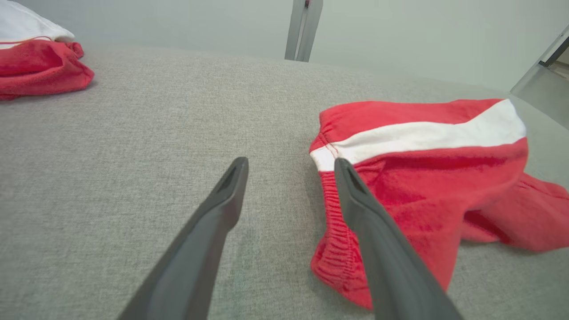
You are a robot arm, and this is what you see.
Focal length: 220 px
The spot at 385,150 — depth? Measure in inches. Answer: 5.7 in.
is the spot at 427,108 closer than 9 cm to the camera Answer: No.
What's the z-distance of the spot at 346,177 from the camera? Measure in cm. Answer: 9.2 cm.
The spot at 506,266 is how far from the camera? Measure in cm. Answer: 16.3 cm.
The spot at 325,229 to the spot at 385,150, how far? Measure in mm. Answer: 69 mm.
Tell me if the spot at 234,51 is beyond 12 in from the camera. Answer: Yes.
